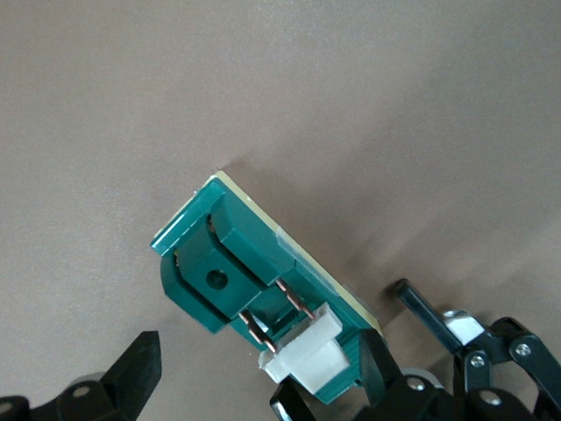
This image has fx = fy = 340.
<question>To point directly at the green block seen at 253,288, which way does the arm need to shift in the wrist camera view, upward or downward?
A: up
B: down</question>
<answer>A</answer>
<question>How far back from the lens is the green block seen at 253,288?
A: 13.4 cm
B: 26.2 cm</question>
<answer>A</answer>
